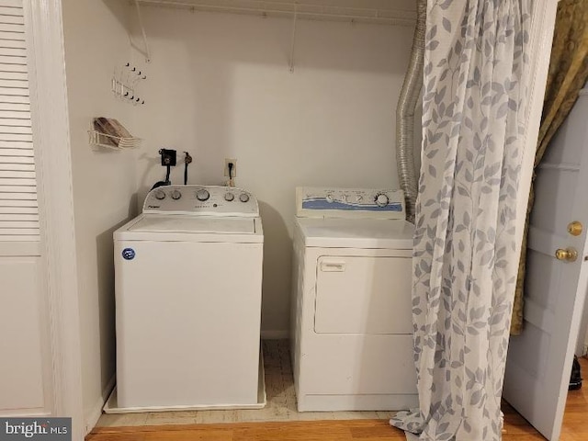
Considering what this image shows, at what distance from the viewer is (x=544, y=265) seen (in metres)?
1.73

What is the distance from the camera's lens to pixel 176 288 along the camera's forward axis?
1.67 meters

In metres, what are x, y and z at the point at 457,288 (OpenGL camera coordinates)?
(0.68, -0.28, -1.50)

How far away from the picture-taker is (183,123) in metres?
2.27

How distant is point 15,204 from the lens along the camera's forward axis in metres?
1.39

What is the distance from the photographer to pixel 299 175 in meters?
2.39

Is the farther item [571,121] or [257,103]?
[257,103]

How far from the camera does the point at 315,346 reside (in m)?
1.75

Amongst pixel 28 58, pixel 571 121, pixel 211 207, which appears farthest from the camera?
pixel 211 207

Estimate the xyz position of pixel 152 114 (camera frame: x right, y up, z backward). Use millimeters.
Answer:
(-877, 655, -2242)

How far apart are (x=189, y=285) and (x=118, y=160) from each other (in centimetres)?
82

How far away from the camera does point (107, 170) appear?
5.86 ft

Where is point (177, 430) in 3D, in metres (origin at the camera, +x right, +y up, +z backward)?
(-0.53, -0.96, -1.66)

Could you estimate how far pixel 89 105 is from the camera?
1567mm

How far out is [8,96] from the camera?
1333 millimetres

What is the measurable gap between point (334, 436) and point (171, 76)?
2.17 m

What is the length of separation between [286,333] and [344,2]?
7.14 ft

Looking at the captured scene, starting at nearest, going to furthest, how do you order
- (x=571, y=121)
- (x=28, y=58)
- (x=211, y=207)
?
(x=28, y=58), (x=571, y=121), (x=211, y=207)

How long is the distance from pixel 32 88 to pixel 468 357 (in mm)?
1956

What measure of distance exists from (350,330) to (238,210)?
36.4 inches

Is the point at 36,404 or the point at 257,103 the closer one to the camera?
the point at 36,404

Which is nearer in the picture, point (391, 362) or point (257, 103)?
point (391, 362)

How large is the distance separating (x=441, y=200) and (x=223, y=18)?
5.56 ft
